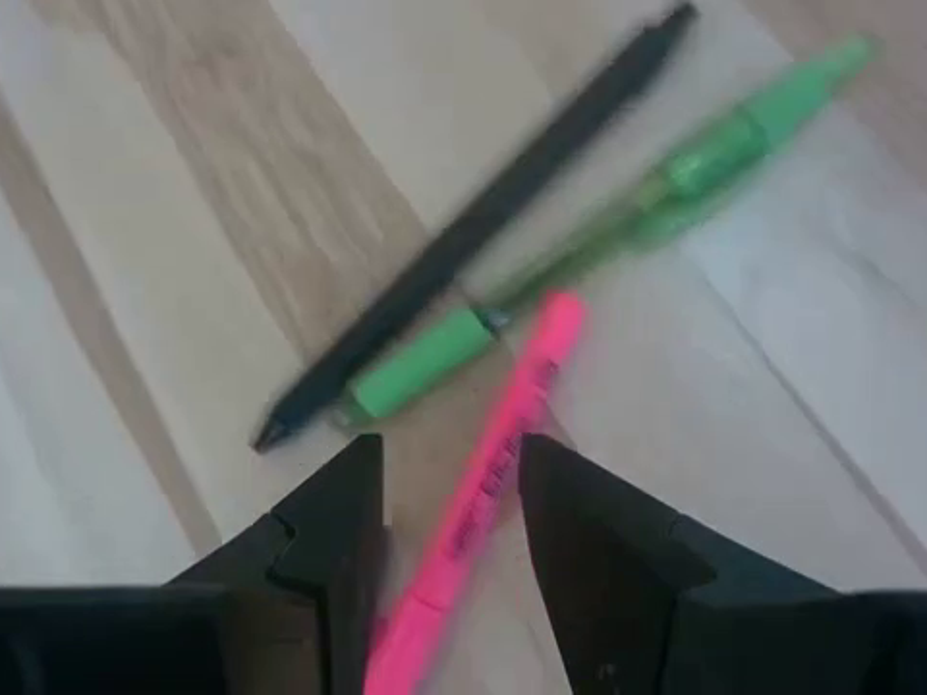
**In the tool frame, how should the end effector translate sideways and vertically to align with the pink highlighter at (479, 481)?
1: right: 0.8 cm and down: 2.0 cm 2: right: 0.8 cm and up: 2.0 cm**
1

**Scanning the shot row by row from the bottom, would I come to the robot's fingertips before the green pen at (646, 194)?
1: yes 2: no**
1

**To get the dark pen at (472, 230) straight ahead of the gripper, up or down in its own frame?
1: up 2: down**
1

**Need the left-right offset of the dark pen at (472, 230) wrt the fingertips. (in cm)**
right: 0.8 cm

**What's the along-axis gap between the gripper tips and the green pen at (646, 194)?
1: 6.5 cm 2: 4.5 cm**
2

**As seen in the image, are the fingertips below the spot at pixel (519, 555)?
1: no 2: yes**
1

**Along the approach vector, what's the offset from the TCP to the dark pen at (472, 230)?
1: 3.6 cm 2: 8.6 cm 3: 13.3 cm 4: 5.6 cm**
4

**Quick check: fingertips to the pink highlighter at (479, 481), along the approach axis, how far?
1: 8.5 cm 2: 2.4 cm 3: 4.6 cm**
2

